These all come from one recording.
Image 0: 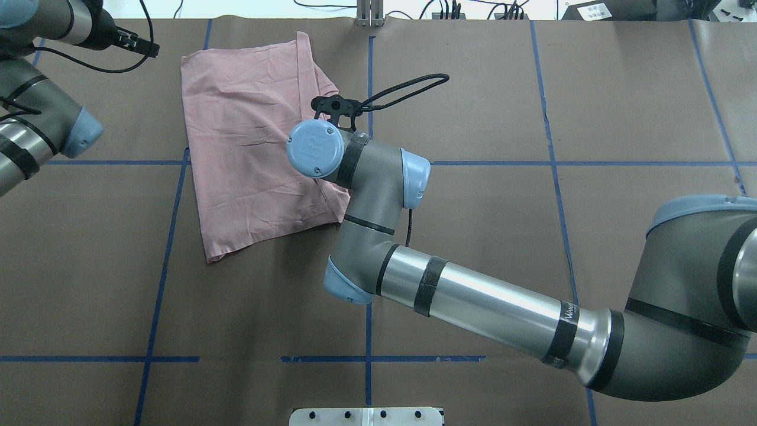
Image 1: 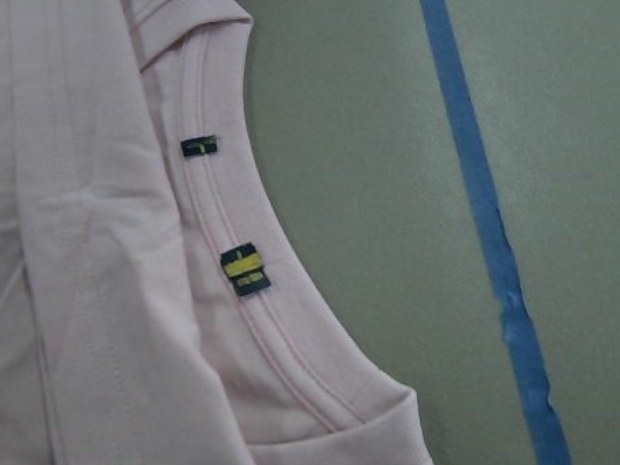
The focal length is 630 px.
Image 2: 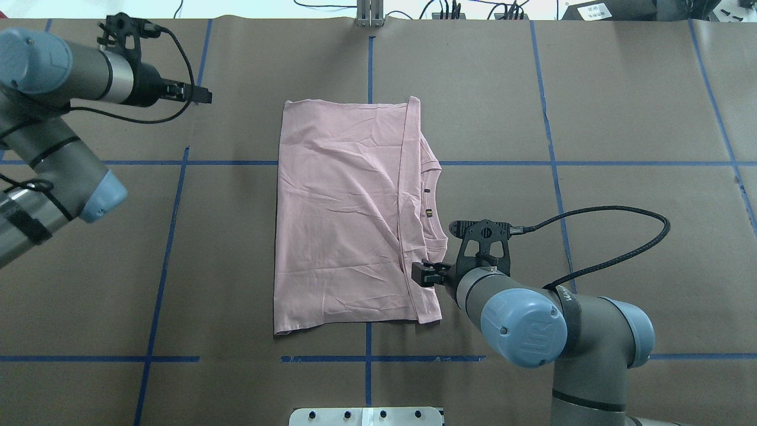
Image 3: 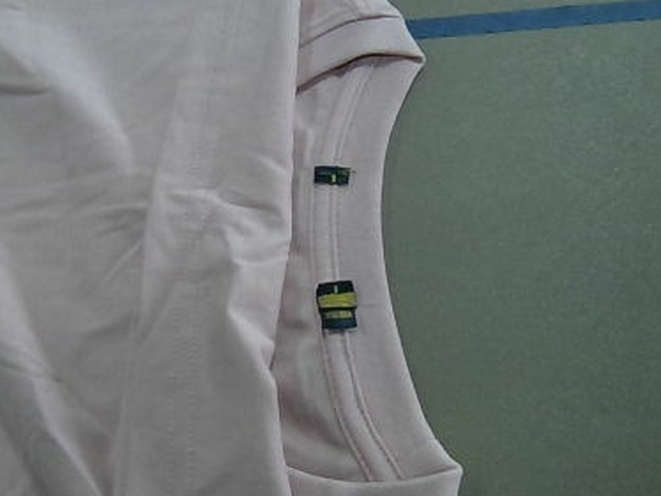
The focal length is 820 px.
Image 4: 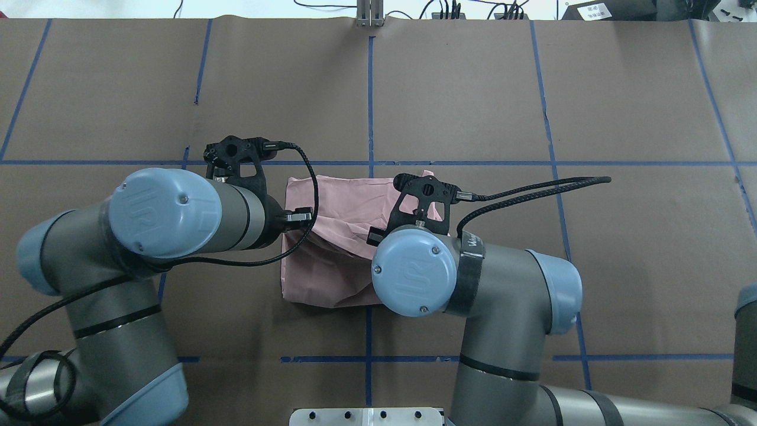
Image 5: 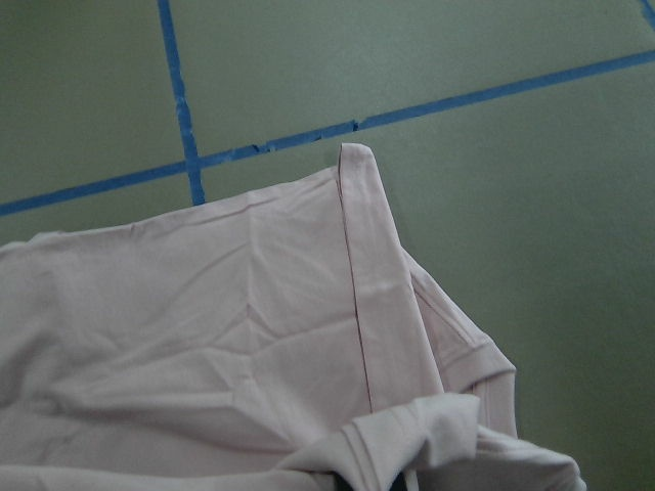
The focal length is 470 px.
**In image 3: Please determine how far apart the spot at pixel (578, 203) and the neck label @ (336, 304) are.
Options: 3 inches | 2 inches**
3 inches

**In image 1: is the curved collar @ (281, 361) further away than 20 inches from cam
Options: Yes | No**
No

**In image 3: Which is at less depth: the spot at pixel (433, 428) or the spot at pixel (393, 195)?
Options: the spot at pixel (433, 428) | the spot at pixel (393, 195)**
the spot at pixel (433, 428)

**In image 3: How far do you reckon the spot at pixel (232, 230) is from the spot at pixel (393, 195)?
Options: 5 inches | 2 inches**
2 inches

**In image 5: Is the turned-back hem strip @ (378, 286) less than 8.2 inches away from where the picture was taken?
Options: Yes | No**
No

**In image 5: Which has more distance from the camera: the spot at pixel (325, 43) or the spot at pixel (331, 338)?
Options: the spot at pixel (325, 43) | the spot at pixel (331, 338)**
the spot at pixel (325, 43)

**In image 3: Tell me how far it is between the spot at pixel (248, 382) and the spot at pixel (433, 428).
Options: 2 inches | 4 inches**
2 inches

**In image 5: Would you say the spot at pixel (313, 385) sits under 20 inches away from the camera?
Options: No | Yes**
Yes

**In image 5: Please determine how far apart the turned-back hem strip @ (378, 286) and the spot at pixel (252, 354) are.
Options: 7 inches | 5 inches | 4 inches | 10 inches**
4 inches

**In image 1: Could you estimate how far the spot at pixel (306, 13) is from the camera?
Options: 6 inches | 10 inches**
10 inches

